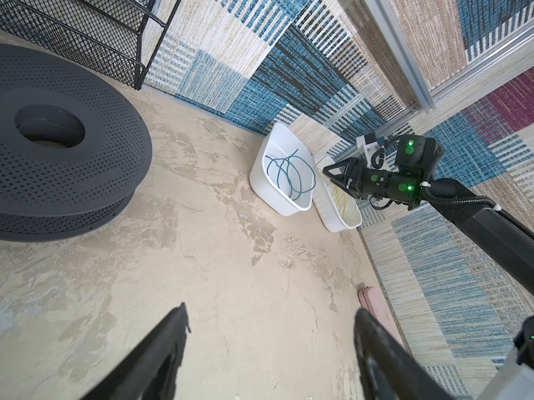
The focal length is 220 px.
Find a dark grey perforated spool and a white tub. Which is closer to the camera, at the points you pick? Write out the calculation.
Dark grey perforated spool: at (90, 157), depth ≈ 25.7 cm
White tub: at (280, 145), depth ≈ 63.0 cm
Depths: 25.7 < 63.0
Closer: dark grey perforated spool
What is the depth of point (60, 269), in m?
0.246
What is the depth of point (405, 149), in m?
0.469
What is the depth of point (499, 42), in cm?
63.1
